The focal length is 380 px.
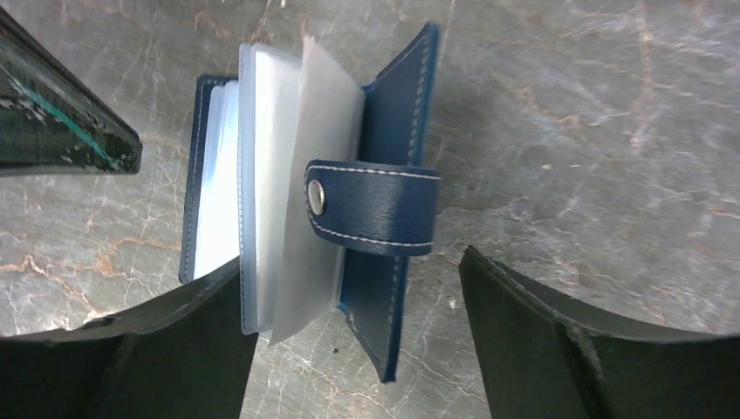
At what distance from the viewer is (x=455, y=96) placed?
17.3 cm

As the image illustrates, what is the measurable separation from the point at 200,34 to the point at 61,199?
0.12m

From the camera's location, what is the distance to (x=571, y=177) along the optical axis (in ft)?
0.55

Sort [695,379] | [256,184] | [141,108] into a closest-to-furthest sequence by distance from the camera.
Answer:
[695,379], [256,184], [141,108]

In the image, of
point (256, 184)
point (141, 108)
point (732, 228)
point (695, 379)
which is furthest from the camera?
point (141, 108)

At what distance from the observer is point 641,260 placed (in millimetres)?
164

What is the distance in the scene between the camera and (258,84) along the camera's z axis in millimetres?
105

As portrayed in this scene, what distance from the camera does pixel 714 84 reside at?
0.16 meters

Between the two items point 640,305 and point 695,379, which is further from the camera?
point 640,305

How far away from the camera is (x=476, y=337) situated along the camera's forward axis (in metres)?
0.13

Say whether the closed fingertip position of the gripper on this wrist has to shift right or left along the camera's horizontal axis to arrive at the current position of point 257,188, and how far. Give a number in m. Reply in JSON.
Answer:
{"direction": "left", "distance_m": 0.029}

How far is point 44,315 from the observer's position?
203 mm

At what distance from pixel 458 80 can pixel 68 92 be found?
5.88 inches

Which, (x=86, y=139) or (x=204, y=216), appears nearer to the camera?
(x=86, y=139)

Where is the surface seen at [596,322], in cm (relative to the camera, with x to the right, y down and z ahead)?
(4.5, 2.2, 7.4)

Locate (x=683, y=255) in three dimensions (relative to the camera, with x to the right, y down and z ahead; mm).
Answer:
(137, 19, 162)

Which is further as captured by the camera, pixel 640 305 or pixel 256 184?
pixel 640 305

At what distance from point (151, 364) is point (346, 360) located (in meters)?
0.13

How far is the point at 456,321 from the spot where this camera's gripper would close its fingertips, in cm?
6.1

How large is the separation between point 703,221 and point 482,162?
97 millimetres

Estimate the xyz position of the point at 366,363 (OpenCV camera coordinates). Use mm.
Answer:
(-1, 73, 181)

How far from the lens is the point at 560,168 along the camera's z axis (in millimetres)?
168

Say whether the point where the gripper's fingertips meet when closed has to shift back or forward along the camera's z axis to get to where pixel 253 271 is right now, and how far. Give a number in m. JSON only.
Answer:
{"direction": "back", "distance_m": 0.041}

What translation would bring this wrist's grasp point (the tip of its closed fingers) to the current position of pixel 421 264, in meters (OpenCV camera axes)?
(0.026, 0.008, 0.027)

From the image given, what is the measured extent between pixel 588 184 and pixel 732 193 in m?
0.06

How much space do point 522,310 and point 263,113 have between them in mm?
85

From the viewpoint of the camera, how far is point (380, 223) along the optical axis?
86 millimetres
